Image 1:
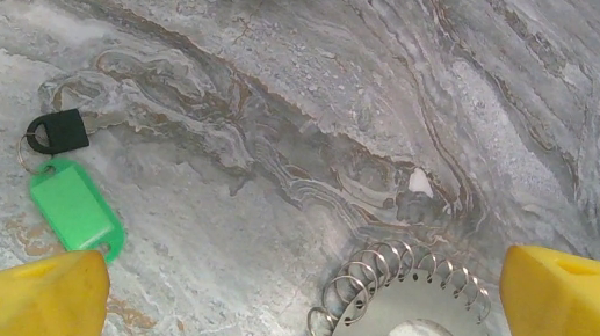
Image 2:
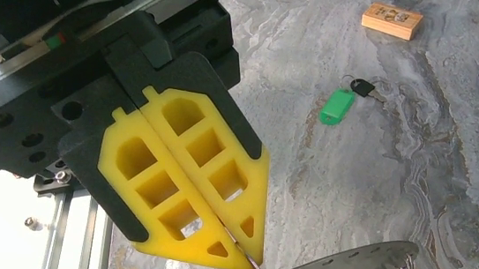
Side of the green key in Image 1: left.
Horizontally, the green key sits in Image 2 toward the right.
